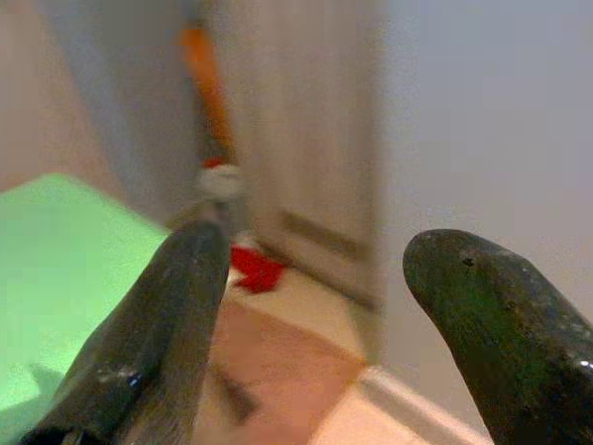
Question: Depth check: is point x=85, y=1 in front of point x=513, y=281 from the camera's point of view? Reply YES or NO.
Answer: NO.

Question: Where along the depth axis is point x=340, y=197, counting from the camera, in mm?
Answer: Approximately 804 millimetres.

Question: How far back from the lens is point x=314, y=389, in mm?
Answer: Approximately 844 millimetres.

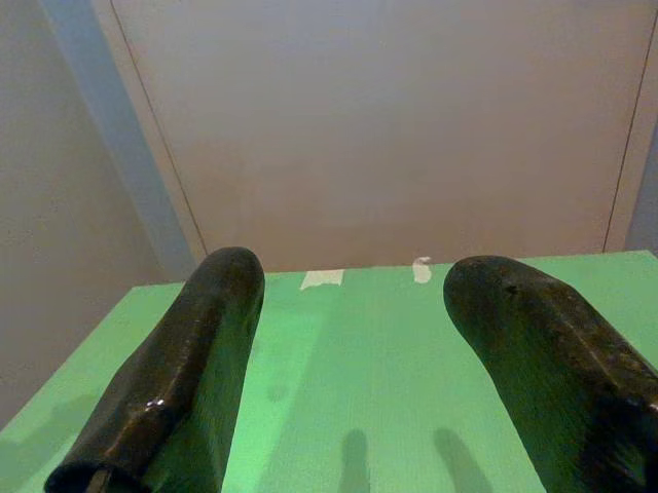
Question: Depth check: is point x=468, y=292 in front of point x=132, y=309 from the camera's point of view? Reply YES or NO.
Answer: YES.

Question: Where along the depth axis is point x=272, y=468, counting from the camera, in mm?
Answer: Approximately 265 millimetres.

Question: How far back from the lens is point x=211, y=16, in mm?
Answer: Approximately 705 millimetres.

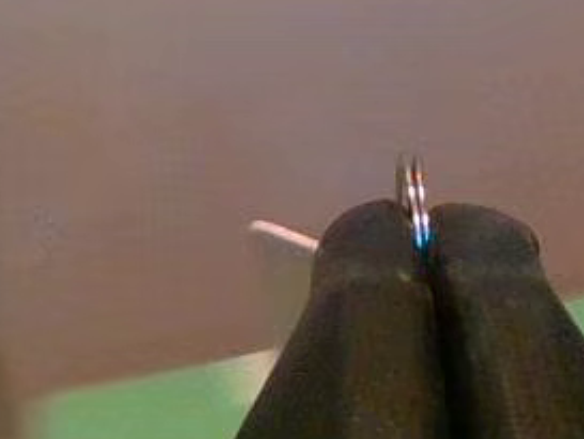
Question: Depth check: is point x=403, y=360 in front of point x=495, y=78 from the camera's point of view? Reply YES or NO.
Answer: YES.

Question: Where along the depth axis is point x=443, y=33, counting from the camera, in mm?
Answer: Approximately 807 millimetres.

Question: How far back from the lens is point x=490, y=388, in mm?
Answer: Approximately 66 millimetres.

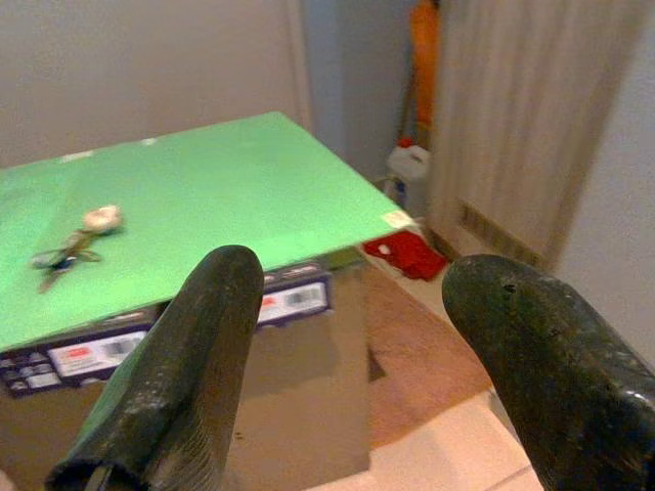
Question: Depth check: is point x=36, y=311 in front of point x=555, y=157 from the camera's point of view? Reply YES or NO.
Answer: YES.

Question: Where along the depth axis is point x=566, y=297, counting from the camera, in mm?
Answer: Approximately 71 millimetres.

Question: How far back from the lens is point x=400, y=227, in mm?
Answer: Approximately 431 millimetres.

